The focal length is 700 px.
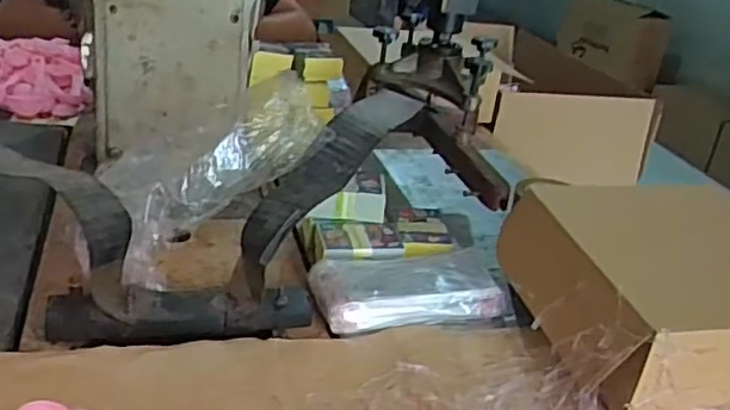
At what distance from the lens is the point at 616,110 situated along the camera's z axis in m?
1.520

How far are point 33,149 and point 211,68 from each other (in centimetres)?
33.3

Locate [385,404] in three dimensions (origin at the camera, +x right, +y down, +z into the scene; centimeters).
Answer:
(1.8, 17.0, 59.5)

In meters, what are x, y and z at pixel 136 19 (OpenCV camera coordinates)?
(-0.256, -0.208, 0.781)

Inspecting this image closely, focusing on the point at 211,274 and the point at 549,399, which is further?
the point at 211,274

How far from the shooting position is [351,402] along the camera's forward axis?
0.595 meters

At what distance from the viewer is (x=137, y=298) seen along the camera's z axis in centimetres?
64.9

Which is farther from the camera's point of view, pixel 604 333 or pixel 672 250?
pixel 672 250

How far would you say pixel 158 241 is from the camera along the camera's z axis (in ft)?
2.545

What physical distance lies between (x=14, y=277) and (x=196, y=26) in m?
0.333

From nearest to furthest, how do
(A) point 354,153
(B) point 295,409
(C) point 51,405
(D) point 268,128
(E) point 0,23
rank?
1. (C) point 51,405
2. (B) point 295,409
3. (D) point 268,128
4. (A) point 354,153
5. (E) point 0,23

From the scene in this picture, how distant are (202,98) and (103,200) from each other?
0.214 m

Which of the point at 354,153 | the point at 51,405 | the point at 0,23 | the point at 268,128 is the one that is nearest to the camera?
the point at 51,405

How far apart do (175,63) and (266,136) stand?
196 mm

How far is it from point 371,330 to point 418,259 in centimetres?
12.7

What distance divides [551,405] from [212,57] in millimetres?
527

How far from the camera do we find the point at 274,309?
2.230 ft

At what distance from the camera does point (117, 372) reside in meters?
0.588

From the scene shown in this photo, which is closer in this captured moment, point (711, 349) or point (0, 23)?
point (711, 349)

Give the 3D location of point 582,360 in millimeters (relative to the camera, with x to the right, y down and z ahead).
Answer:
(189, 135, 607)

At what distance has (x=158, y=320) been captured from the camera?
636mm

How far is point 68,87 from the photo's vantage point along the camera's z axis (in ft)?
3.732

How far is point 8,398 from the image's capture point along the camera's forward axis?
54.8cm
